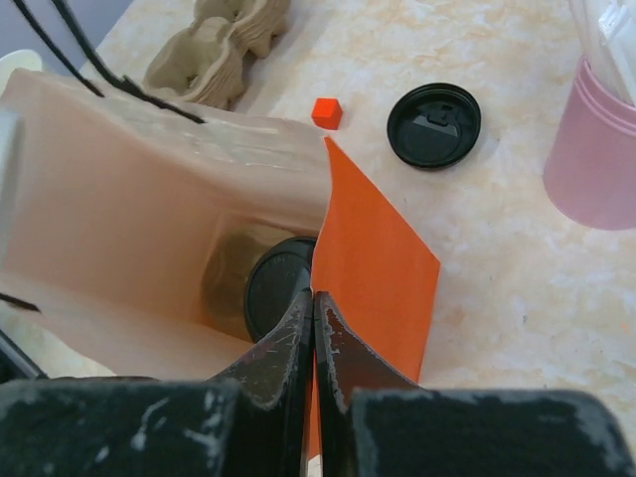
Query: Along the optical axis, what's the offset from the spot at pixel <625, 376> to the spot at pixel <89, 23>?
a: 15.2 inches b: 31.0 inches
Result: a
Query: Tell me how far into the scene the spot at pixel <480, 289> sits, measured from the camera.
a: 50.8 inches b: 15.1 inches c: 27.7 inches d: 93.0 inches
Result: b
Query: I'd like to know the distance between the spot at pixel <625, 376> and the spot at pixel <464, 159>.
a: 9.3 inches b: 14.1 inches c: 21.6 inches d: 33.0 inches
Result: a
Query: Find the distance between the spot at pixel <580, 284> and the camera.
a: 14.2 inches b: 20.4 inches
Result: a
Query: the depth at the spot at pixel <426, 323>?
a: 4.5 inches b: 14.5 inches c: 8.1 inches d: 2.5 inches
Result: b
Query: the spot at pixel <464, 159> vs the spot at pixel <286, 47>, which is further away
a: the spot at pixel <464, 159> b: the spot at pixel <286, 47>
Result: b
